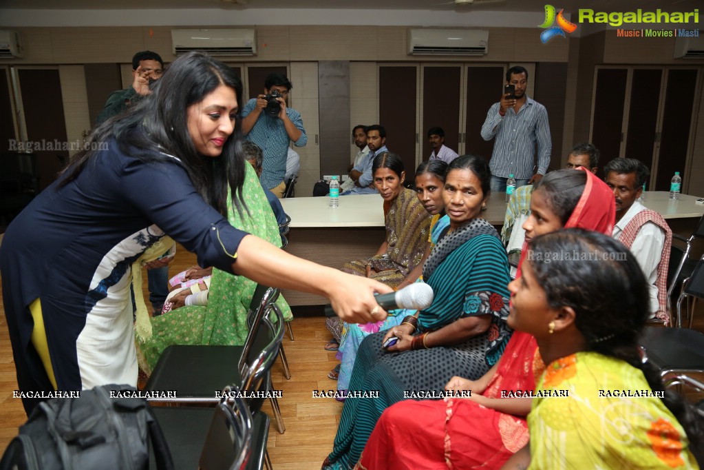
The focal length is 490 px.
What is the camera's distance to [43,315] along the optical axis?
1.08 metres

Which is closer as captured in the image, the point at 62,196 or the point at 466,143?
the point at 62,196

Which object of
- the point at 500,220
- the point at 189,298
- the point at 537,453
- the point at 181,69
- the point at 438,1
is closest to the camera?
the point at 537,453

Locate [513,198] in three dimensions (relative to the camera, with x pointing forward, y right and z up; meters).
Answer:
(2.61, 0.86, 0.20)

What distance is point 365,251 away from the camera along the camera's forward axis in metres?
3.00

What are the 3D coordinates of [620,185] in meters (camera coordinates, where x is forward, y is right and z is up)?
(2.22, 1.21, 0.23)

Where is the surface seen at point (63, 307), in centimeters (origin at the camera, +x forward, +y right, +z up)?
(108, -64, -16)

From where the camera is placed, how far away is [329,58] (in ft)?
19.6

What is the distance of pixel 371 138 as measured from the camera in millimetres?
4676

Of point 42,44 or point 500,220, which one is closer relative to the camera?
point 500,220

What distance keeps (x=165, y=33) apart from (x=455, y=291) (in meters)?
5.52

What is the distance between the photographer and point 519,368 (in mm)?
1257

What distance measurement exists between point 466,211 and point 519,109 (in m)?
2.52

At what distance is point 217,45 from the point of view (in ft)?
18.6

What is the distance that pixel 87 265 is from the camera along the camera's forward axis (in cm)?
107

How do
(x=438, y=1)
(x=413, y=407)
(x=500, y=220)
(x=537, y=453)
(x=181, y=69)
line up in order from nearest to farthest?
(x=537, y=453)
(x=181, y=69)
(x=413, y=407)
(x=500, y=220)
(x=438, y=1)

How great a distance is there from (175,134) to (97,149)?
163 millimetres

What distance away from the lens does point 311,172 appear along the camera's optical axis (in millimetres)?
6363

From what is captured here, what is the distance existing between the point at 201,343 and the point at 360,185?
10.3ft

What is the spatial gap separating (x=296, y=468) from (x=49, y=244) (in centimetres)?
116

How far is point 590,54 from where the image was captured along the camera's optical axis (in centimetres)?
618

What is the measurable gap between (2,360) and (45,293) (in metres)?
1.94
